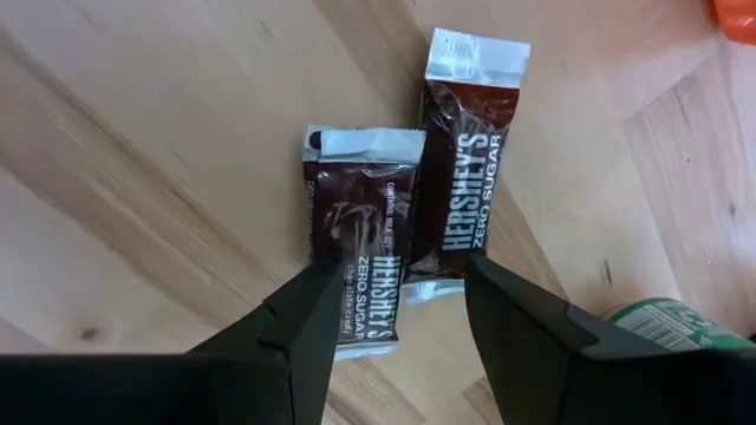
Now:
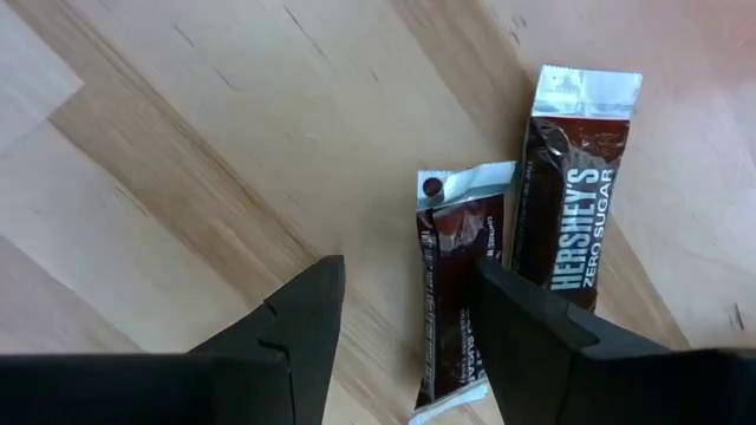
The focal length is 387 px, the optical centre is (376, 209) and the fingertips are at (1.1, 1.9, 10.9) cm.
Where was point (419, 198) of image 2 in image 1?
[305, 149]
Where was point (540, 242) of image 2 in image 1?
[431, 204]
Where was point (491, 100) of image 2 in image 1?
[387, 60]
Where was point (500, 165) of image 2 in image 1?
[402, 132]
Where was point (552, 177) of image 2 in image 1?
[444, 141]
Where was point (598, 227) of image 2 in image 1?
[487, 190]
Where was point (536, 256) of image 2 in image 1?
[428, 217]
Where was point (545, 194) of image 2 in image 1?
[436, 157]
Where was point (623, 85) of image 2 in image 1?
[513, 54]
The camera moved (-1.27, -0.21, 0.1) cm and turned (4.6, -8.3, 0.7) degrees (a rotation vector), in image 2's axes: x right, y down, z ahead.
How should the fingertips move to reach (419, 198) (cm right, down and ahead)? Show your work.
Match in image 1: (305, 149)
Lens distortion: small
Without the rotation = (305, 149) rotated by (-4.6, 8.3, -0.7) degrees = (362, 182)
Shift in x = 362 - 419 = -57 px
Pixels from centre = 362 - 376 = -14 px
Depth = (focal length * move right - pixels from centre * move ahead) / shift = (387 * (-1.27) - (-14) * 0.1) / (-57) = (-491.49 - (-1.4)) / (-57) = -490.09 / (-57) = 8.6 cm
Right of the camera = (x - centre x) * depth / focal length = (419 - 376) * 8.6 / 387 = 1.0 cm
Down from the camera = (y - centre y) * depth / focal length = (198 - 209) * 8.6 / 387 = -0.2 cm
Offset = (right, down, depth) - fingertips = (1.0, -0.2, 8.6) - (1.1, 1.9, 10.9) = (-0.1, -2.1, -2.3) cm
Would the fingertips close on that exact spot? no
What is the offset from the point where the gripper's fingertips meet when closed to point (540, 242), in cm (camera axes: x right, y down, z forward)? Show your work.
Match in image 1: (431, 204)
Lens distortion: small
Without the rotation = (431, 204) rotated by (-4.6, 8.3, -0.7) degrees = (490, 234)
Shift in x = 490 - 540 = -50 px
Pixels from centre = 490 - 376 = 114 px
Depth = (focal length * move right - pixels from centre * move ahead) / shift = (387 * (-1.27) - 114 * 0.1) / (-50) = (-491.49 - 11.4) / (-50) = -502.89 / (-50) = 10.1 cm
Right of the camera = (x - centre x) * depth / focal length = (540 - 376) * 10.1 / 387 = 4.3 cm
Down from the camera = (y - centre y) * depth / focal length = (242 - 209) * 10.1 / 387 = 0.9 cm
Offset = (right, down, depth) - fingertips = (4.3, 0.9, 10.1) - (1.1, 1.9, 10.9) = (3.2, -1.0, -0.8) cm
Would the fingertips close on that exact spot? maybe
